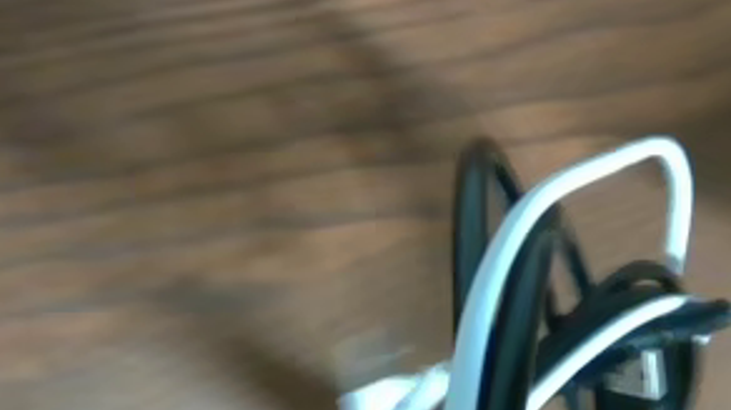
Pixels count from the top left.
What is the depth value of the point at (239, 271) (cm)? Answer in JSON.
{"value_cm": 25.9}
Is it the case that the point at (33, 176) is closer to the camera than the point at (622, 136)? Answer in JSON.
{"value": true}
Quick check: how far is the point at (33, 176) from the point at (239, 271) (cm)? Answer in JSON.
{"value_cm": 6.3}
